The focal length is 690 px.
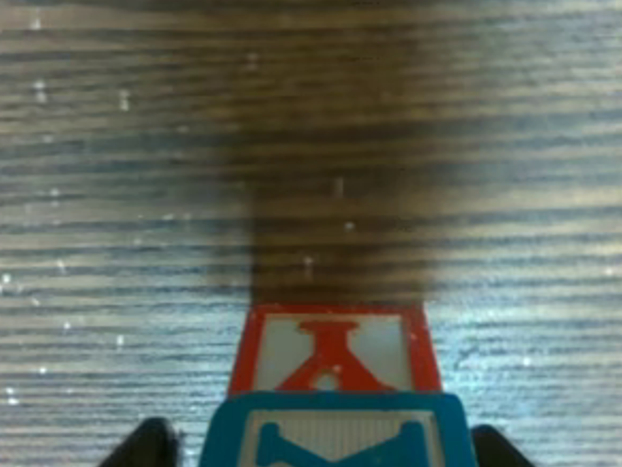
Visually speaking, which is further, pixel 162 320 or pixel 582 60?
pixel 162 320

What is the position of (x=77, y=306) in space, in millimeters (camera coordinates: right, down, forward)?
(-40, 12, 121)

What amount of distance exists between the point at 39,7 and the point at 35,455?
8.3cm

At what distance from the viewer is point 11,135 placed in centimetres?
10.9

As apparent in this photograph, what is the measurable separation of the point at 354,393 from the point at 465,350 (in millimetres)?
43

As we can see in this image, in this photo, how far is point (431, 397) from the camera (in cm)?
8.3

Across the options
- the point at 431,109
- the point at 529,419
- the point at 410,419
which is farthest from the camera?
the point at 529,419

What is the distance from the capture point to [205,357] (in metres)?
0.124

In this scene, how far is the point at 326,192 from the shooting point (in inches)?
4.35

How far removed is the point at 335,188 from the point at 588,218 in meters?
0.041

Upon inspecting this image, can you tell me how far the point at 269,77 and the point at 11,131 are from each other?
0.042m

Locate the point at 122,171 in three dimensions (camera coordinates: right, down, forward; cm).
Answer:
(-3.0, -1.0, 11.1)

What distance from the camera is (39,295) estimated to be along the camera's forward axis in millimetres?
121

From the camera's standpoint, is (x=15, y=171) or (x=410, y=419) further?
(x=15, y=171)

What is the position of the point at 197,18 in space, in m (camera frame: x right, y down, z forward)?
(-0.017, -0.032, 0.101)

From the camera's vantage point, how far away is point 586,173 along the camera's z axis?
0.107 meters

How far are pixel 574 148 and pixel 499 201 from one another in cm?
1.4

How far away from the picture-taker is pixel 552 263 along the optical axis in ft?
0.372

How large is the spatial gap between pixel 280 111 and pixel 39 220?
0.145ft

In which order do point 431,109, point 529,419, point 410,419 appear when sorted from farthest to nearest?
point 529,419, point 431,109, point 410,419

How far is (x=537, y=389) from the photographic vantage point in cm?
12.3

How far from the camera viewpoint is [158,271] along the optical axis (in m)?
0.118

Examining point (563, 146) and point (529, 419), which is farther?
point (529, 419)
